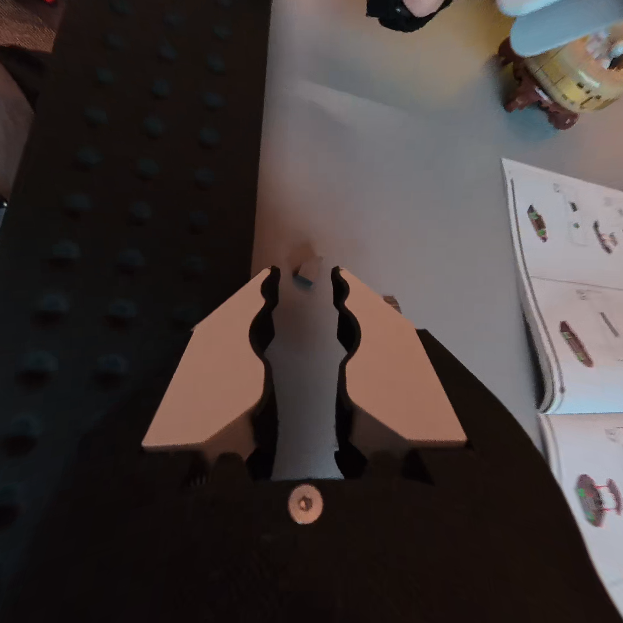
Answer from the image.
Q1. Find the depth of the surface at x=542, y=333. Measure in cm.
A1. 20.4 cm

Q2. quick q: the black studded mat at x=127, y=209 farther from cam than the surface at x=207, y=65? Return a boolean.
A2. false

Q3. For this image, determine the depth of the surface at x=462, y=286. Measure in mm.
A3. 202 mm

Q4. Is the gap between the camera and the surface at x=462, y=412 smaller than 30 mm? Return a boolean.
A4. false

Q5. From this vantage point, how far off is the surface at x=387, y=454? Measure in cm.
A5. 6.2 cm

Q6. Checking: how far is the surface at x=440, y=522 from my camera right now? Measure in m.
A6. 0.050 m

